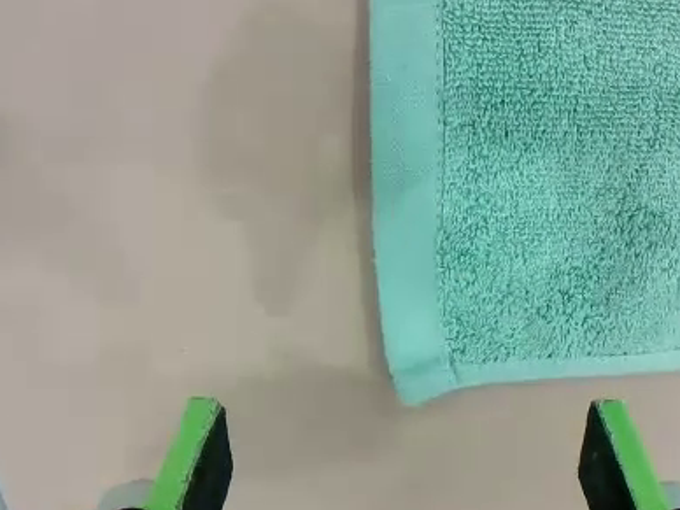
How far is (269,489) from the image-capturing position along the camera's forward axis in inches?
7.53

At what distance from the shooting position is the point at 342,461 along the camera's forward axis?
186 millimetres

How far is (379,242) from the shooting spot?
160 mm

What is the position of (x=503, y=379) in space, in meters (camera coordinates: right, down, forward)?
(0.046, 0.036, 0.175)

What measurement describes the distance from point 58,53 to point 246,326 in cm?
8.7

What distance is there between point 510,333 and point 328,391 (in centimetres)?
5.3

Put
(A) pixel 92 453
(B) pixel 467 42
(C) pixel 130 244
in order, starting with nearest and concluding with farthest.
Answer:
(B) pixel 467 42 → (C) pixel 130 244 → (A) pixel 92 453

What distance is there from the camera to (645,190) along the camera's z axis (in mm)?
152

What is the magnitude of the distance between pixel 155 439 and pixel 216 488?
0.249 ft

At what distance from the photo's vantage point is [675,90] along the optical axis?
142mm

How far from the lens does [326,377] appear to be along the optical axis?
175 millimetres

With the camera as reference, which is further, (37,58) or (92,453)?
(92,453)

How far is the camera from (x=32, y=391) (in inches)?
7.06

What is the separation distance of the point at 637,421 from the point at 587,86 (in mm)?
108

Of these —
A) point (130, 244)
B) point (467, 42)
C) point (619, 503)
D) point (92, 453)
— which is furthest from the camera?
point (92, 453)

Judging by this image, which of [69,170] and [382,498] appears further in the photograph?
[382,498]

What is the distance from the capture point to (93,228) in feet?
0.52

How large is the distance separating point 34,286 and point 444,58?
0.13 metres

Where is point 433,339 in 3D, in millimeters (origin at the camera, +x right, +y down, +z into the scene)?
(25, 23, 169)

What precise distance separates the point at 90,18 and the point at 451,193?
0.10 metres

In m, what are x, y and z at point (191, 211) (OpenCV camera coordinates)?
(-0.038, -0.011, 0.157)

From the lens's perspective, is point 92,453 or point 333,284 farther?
point 92,453

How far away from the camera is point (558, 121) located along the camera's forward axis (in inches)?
5.73
